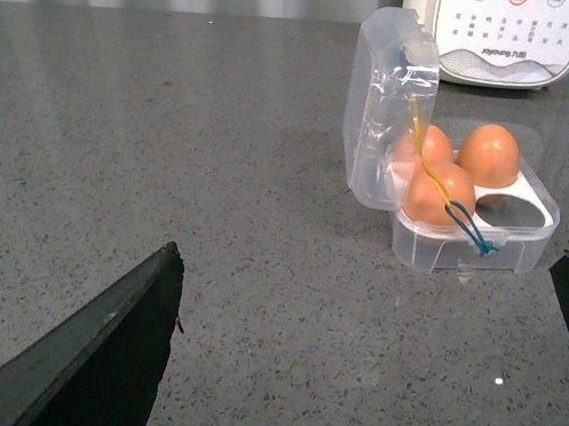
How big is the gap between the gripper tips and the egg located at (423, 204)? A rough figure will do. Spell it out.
Seventeen centimetres.

